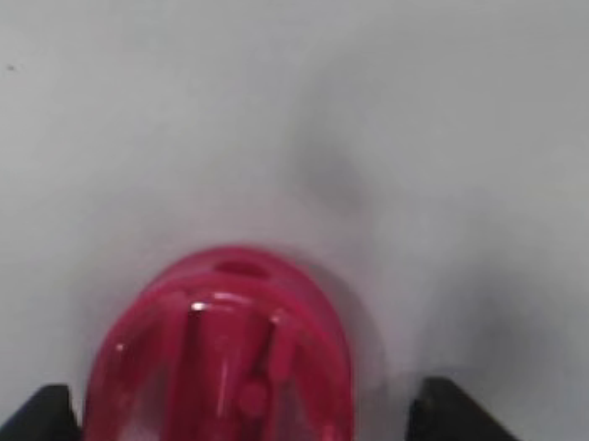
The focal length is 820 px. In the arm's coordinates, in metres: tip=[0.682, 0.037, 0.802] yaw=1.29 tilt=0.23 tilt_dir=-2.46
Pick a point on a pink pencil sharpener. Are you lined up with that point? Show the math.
Pink pencil sharpener: at (213, 396)
Going straight down, the gripper lands at: (236, 405)
Gap right in the image ≈ -0.002 m
Gap up in the image ≈ 0.006 m
Image right, in the arm's axes = (cos(yaw), sin(yaw)) = (cos(1.29), sin(1.29)) = (0.277, 0.961)
Image up, in the arm's axes = (-sin(yaw), cos(yaw)) = (-0.961, 0.277)
Move = gap right × image right + gap up × image up = -0.002 × (0.277, 0.961) + 0.006 × (-0.961, 0.277) = (-0.006, 0.000) m
Goal = tip + move = (0.682, 0.037) + (-0.006, 0.000) = (0.676, 0.037) m
Length of the move = √((-0.006)² + 0.000²) = 0.006 m
Lined up (within 0.02 m)? 0.006 < 0.02, so yes
